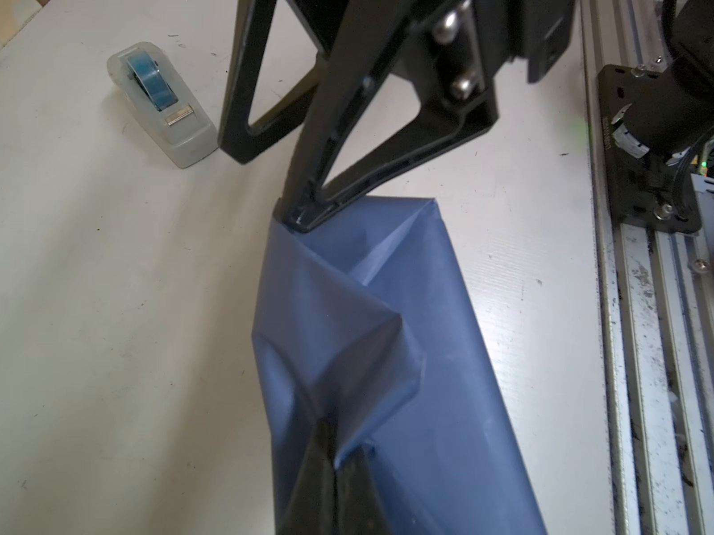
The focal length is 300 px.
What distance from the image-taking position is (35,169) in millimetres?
283

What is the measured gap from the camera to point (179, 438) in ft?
0.68

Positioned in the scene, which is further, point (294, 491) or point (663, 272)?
point (663, 272)

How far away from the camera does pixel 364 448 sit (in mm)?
77

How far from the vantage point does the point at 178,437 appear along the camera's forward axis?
207 mm

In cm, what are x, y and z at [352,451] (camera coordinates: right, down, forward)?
(-0.1, 4.4, 7.6)

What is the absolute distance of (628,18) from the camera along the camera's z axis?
419 mm

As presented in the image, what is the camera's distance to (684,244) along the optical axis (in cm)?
28.9

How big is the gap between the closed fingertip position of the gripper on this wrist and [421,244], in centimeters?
7.9

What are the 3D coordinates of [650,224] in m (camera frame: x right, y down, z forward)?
(0.268, -0.037, 0.291)

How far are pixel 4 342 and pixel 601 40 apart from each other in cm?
70.4

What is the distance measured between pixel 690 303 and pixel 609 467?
0.15 metres

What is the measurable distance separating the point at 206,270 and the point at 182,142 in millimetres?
119

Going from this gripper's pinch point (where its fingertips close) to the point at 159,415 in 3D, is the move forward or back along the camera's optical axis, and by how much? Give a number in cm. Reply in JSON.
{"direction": "forward", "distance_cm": 11.7}

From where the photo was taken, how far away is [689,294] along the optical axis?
0.27 meters

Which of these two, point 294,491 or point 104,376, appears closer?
point 294,491

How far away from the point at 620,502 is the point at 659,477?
33 mm

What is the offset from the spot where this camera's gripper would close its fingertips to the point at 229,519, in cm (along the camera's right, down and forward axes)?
(-7.8, 10.6, 9.9)

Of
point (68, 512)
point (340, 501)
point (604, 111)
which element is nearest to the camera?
point (340, 501)

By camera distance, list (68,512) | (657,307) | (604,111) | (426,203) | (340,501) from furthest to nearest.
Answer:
(604,111) → (657,307) → (68,512) → (426,203) → (340,501)

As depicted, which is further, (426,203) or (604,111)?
(604,111)

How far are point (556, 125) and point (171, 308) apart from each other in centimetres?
42.6

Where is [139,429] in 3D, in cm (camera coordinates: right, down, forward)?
(-16.0, 11.1, 20.7)

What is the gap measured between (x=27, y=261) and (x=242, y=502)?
0.889 ft

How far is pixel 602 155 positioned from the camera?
32.9cm

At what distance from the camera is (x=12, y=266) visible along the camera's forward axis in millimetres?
244

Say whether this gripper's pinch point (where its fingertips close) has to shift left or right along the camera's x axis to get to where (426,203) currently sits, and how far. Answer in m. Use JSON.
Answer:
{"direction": "right", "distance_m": 0.038}
